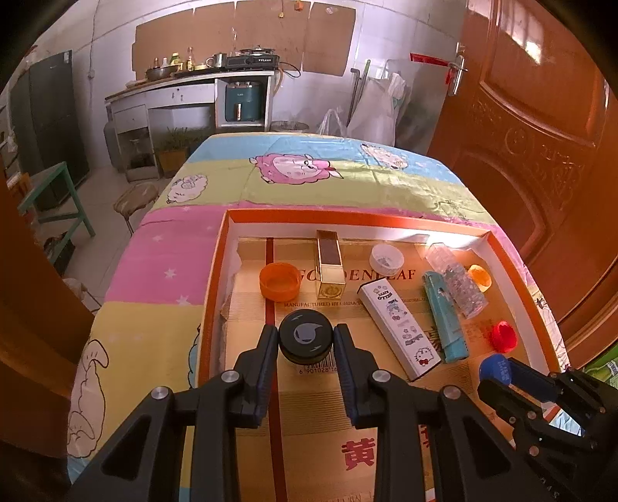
the depth move for the cartoon-sheep cloth seen at (309, 170) to reach the black cap seen at (305, 338), relative to the camera, is closer
The side of the image the white cap seen at (386, 258) must move toward to reach the orange cap seen at (280, 281) is the left.
the depth move for the black cap seen at (305, 338) to reach the white cap seen at (386, 258), relative to the camera, is farther
